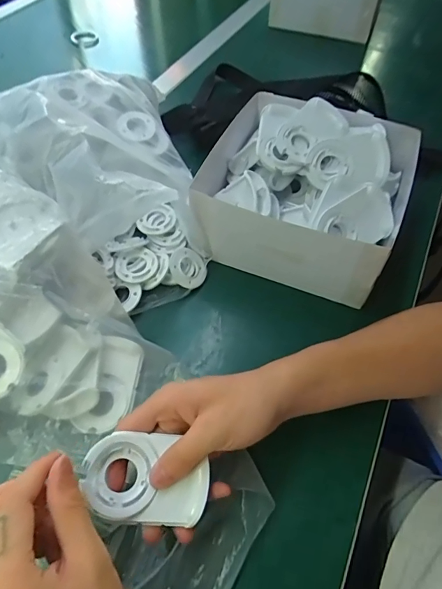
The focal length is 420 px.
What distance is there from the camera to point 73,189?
0.38 meters

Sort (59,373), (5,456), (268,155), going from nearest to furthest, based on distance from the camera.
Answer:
(5,456) → (59,373) → (268,155)

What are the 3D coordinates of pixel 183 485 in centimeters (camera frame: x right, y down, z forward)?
(-2.6, 13.1, 28.6)

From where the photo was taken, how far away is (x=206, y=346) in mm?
410

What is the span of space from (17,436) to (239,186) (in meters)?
0.31

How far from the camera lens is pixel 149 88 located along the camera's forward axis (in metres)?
0.57

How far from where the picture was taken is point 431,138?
0.94m

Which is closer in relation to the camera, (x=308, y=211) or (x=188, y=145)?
(x=308, y=211)

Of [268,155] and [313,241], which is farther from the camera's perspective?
[268,155]

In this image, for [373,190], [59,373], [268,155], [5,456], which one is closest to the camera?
[5,456]

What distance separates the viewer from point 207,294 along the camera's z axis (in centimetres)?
44.8

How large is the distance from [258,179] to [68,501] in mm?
333

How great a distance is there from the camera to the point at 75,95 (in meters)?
0.49

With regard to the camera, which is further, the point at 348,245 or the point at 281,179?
the point at 281,179

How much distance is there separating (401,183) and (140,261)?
0.31 meters

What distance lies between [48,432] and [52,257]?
155 millimetres

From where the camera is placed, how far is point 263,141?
0.46 meters

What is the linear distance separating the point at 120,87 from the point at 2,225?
0.24m

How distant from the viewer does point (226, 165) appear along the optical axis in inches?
19.71

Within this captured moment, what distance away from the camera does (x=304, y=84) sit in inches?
24.42

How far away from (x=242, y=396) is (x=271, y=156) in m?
0.28

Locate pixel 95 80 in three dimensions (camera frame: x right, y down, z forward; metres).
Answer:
(-0.152, -0.259, 0.504)

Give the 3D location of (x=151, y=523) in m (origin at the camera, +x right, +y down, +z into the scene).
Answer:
(-0.045, 0.151, 0.275)
